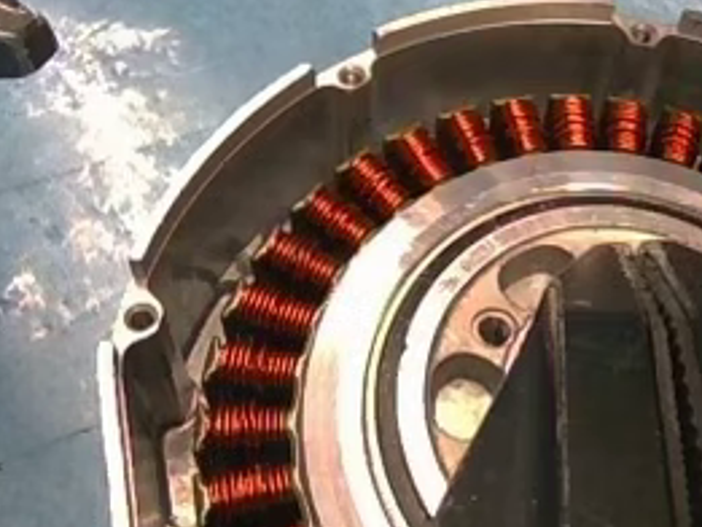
Q1. Depth reading at the spot at pixel x=412, y=41?
A1. About 0.115 m.

Q2. depth from camera for the spot at pixel x=429, y=213
A2. It's roughly 0.113 m from the lens.

Q3. If I'm looking through this camera, how far away is the spot at pixel x=531, y=302?
A3. The depth is 0.110 m.

Q4. Ranking the spot at pixel x=4, y=396 and the spot at pixel x=348, y=525 by distance from the camera, which comes out farther?
A4. Looks like the spot at pixel x=4, y=396.

Q5. How far off is the spot at pixel x=498, y=151 from whoever took this picture?
A5. Somewhere near 0.119 m.

Q6. What depth does the camera see the spot at pixel x=345, y=367 at?
A6. Approximately 0.105 m.

Q7. The spot at pixel x=498, y=151 is how far from the spot at pixel x=412, y=41?
A7. I get 0.016 m.

